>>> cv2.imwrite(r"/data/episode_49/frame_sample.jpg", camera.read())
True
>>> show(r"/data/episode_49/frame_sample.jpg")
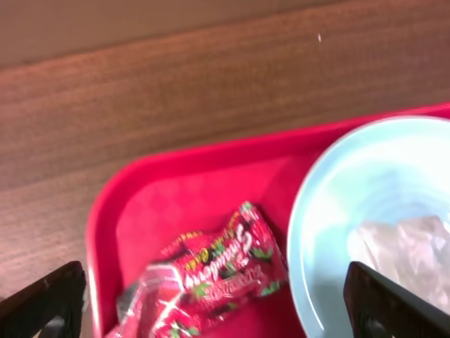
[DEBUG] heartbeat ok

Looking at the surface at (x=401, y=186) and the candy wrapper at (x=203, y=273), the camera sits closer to the candy wrapper at (x=203, y=273).
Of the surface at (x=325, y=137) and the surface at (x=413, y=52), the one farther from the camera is the surface at (x=413, y=52).
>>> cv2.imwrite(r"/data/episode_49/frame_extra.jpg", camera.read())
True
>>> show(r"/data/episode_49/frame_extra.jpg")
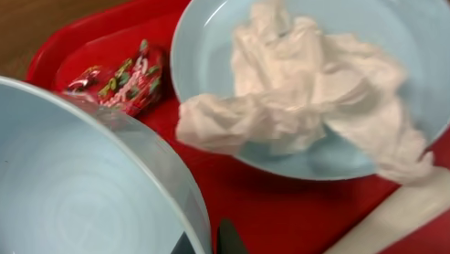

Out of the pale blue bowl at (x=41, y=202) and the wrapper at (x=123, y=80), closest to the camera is the pale blue bowl.
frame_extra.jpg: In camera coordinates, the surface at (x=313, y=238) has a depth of 17.0 centimeters.
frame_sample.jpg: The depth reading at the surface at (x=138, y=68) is 23.1 centimeters.
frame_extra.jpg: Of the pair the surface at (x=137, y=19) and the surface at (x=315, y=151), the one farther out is the surface at (x=137, y=19).
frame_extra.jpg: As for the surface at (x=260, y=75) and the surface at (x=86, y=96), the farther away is the surface at (x=86, y=96).
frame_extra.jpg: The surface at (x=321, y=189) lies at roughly 18.1 centimeters from the camera.
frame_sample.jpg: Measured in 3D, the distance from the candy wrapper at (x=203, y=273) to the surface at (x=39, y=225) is 11.3 centimeters.
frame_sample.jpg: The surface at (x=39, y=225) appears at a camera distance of 19.6 centimeters.
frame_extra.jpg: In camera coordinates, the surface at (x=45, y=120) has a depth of 10.1 centimeters.
